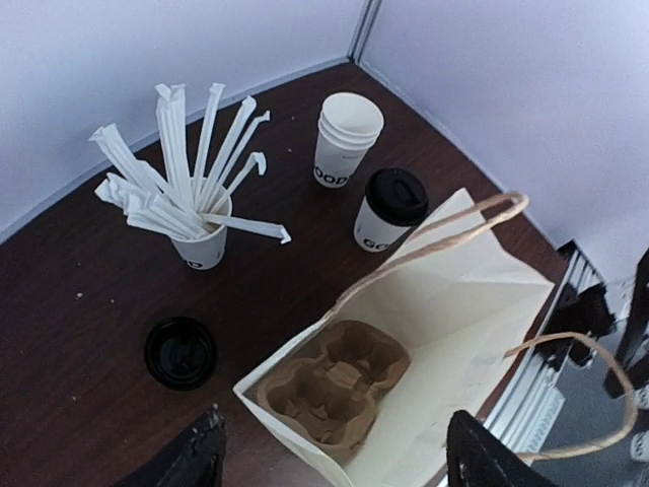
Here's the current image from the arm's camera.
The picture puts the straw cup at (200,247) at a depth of 369mm.
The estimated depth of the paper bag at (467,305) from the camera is 308mm.
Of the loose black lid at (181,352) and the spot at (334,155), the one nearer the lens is the loose black lid at (181,352).
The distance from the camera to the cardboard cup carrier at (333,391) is 340mm.
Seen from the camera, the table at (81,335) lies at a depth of 363mm.
